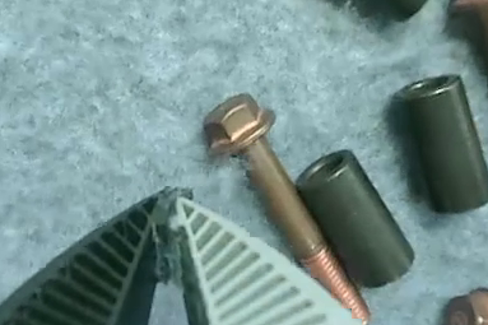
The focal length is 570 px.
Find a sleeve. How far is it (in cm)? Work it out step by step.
Position in the image: (357, 217)
Edges: (317, 160), (392, 281)
Apparent size = √((392 − 317)² + (281 − 160)²) = 142 px
True size ≈ 3.7 cm
Distance from the camera = focal length × true size ÷ apparent size = 570 × 3.7 ÷ 142 = 14.9 cm
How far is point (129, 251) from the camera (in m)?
0.112
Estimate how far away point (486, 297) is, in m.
0.160
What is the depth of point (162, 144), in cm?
15.8
